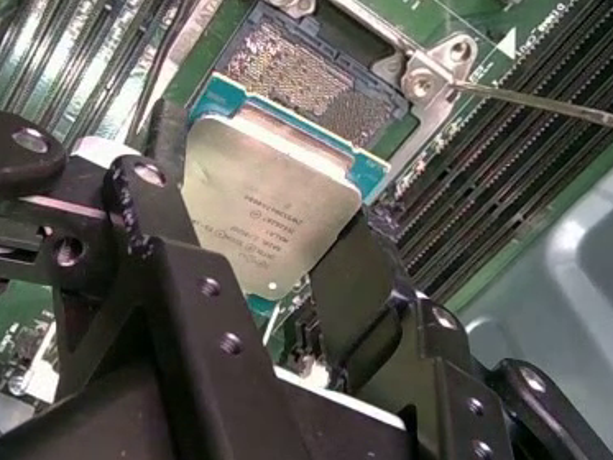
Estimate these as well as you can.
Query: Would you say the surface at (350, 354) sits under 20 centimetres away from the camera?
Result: Yes.
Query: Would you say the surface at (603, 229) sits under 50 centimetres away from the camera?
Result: Yes.
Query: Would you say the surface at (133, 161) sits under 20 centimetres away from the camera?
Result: Yes.
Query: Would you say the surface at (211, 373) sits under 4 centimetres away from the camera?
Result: No.
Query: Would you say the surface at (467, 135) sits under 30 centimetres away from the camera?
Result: Yes.
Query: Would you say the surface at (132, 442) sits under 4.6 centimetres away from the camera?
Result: No.
